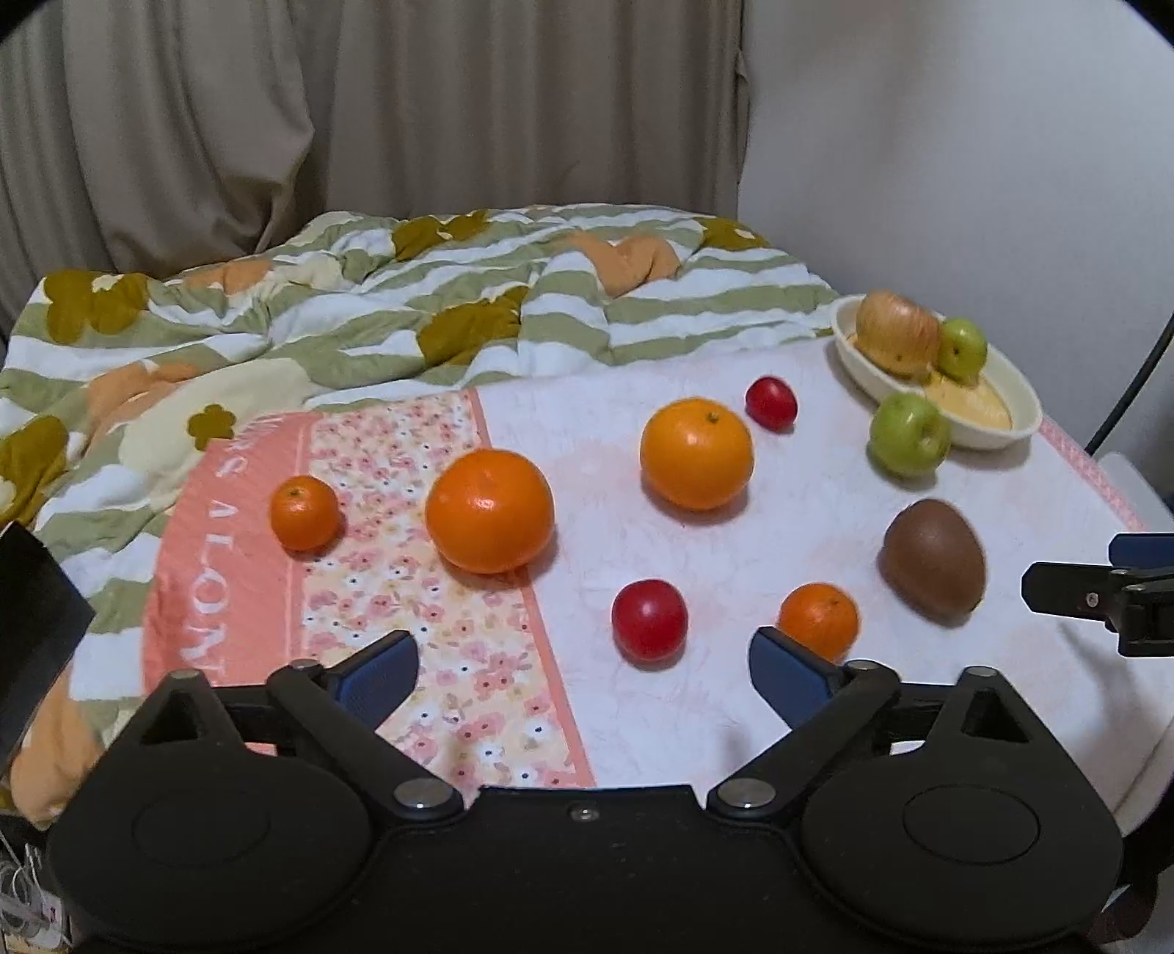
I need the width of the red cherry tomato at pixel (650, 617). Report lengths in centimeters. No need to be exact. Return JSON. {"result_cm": 3}
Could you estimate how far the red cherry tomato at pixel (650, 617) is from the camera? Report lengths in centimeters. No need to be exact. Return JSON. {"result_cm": 21}
